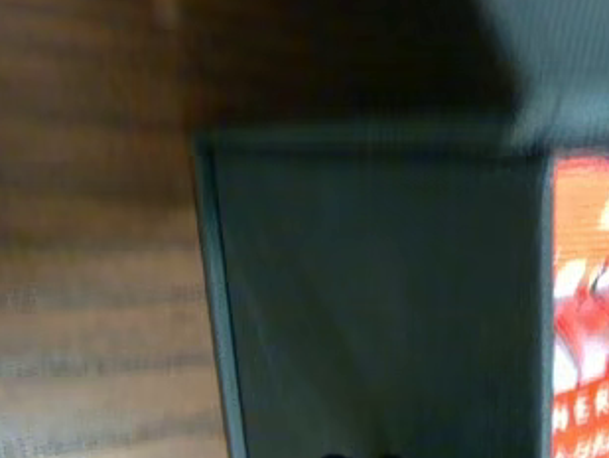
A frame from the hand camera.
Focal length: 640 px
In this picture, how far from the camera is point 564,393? Around 9.4 cm
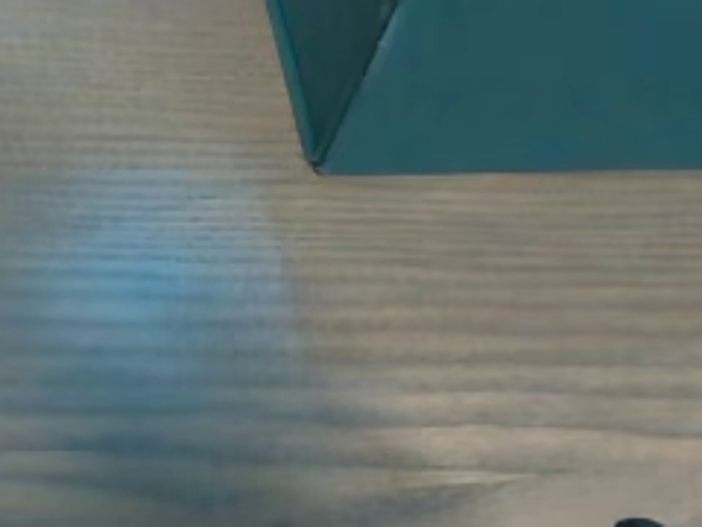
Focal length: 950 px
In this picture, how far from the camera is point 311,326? Around 23.3 cm
